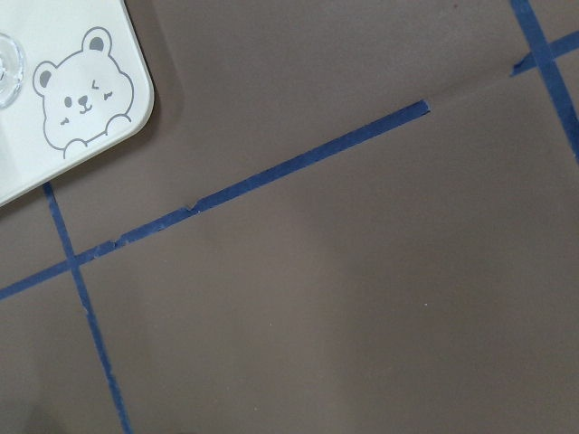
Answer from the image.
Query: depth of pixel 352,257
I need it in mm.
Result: approx. 299 mm
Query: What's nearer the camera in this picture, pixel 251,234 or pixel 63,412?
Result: pixel 251,234
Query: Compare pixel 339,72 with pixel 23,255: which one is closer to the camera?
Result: pixel 339,72
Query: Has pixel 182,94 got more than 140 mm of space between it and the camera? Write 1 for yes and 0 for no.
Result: 1
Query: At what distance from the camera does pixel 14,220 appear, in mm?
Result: approx. 398 mm
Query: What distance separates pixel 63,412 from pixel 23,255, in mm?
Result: approx. 152 mm
